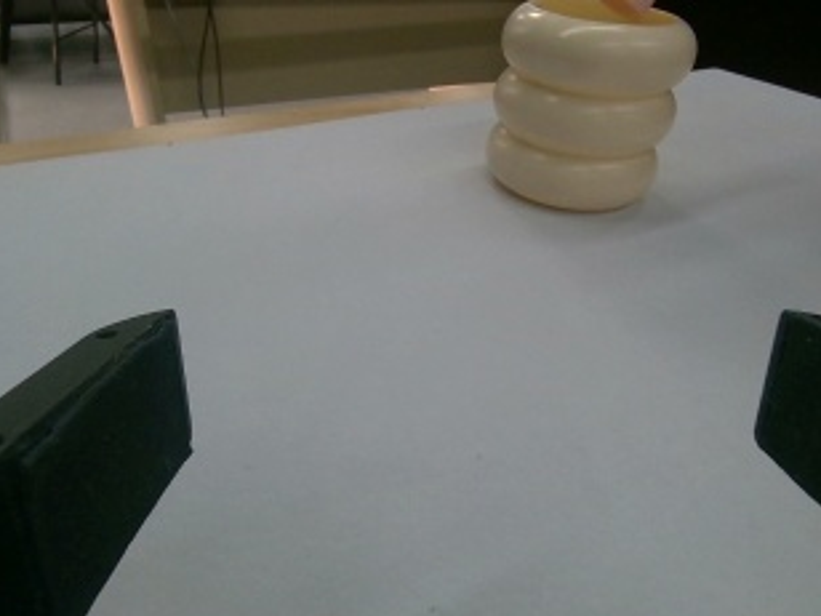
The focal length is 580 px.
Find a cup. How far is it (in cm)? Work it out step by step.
Position in the image: (590, 110)
Edge pixels: (494, 90), (673, 116)
Span in the image = sqrt((673 - 494)**2 + (116 - 90)**2) = 181 px
Physical span ~ 9.9 cm
Distance = focal length * physical span / span in the image = 580 * 9.9 / 181 = 31.7 cm
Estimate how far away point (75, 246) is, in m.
0.278
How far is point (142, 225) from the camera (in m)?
0.299
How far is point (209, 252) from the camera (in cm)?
28.2
